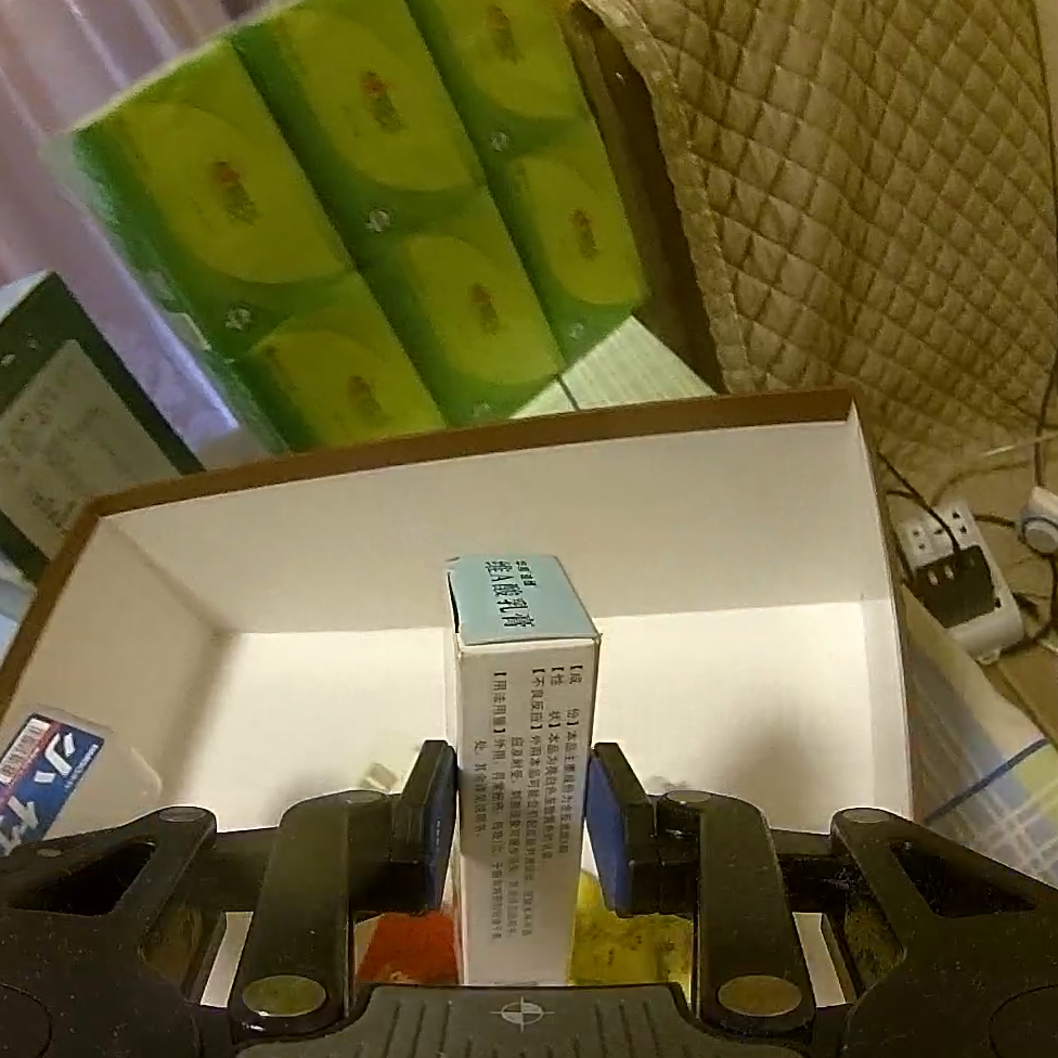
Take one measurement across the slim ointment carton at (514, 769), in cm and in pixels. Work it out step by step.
Real size ≈ 1.9 cm
Edge pixels: (461, 771), (586, 768)
Apparent size = sqrt((586 - 461)^2 + (771 - 768)^2) = 125 px
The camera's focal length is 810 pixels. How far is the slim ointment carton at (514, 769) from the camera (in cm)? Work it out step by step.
Depth = focal length * real size / apparent size = 810 * 1.9 / 125 = 12.3 cm
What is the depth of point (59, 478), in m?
0.377
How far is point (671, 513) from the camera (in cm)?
29.3
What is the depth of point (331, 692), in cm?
38.3
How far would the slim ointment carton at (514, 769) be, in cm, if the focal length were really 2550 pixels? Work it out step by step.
Depth = focal length * real size / apparent size = 2550 * 1.9 / 125 = 38.8 cm
